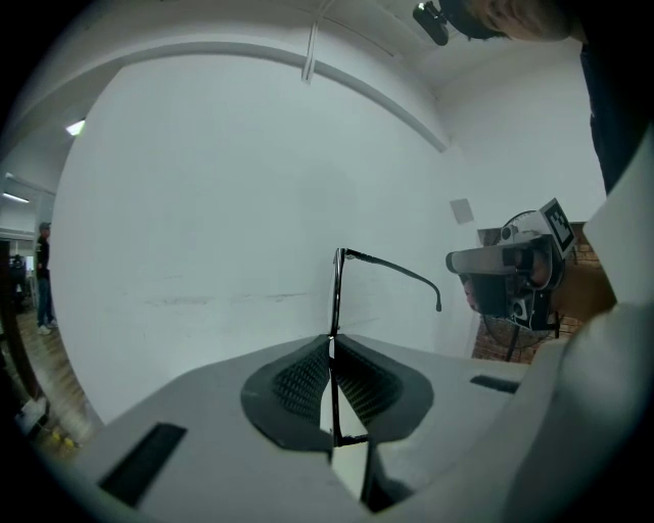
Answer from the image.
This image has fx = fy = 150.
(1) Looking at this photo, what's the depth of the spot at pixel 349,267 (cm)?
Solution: 58.2 centimeters
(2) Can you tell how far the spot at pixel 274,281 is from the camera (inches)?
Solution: 18.1 inches
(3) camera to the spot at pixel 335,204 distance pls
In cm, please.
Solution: 55.1 centimeters
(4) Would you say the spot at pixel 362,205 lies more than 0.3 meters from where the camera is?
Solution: yes
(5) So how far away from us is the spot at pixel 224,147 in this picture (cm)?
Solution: 36.8 centimeters
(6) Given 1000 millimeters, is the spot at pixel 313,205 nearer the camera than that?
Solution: yes
